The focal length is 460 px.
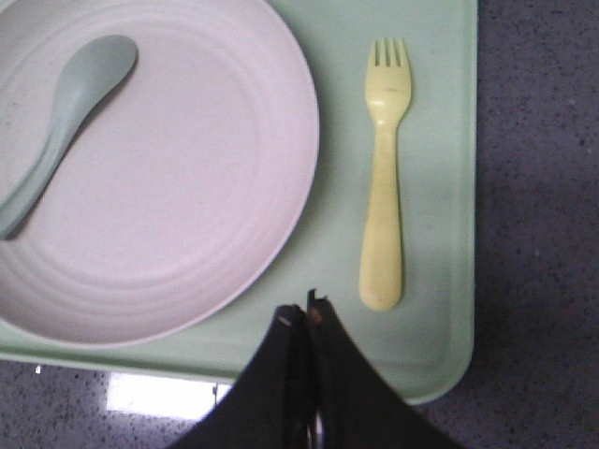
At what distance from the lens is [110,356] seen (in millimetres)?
254

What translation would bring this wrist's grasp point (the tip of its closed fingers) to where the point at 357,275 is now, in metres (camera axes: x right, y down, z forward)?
(0.031, 0.002, 0.135)

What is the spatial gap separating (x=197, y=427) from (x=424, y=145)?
0.23 m

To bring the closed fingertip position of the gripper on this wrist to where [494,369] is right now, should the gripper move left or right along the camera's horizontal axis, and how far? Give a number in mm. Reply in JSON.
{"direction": "right", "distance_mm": 97}

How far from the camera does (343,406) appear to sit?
70 millimetres

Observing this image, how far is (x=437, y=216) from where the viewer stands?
0.25 metres

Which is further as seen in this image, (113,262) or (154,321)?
(113,262)

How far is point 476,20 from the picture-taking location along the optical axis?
27.5cm

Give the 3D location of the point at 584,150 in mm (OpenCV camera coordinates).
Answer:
(156, -35, 253)

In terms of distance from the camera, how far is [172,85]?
0.940ft

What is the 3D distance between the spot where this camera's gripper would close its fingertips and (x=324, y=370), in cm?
3.5

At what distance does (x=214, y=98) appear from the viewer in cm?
28.2

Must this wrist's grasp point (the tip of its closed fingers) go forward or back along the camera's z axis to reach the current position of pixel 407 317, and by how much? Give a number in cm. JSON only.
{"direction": "forward", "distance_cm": 12.7}

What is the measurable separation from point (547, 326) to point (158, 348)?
0.20 metres

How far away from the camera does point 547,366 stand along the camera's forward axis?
23.1 centimetres

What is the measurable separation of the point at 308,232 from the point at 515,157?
122 mm

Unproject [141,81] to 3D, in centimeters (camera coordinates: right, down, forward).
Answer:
(-9.6, -8.2, 28.9)

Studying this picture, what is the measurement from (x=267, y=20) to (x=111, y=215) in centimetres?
14.5

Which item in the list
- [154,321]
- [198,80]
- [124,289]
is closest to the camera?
[154,321]

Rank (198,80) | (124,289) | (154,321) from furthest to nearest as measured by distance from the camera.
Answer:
1. (198,80)
2. (124,289)
3. (154,321)

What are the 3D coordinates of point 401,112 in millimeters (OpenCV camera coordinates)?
(60, -58, 264)

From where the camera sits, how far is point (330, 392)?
75mm

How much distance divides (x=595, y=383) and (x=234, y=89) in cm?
25.0

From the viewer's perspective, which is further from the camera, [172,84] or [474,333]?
[172,84]

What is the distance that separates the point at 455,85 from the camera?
0.27m

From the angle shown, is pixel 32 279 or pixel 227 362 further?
pixel 32 279

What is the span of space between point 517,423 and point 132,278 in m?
0.22
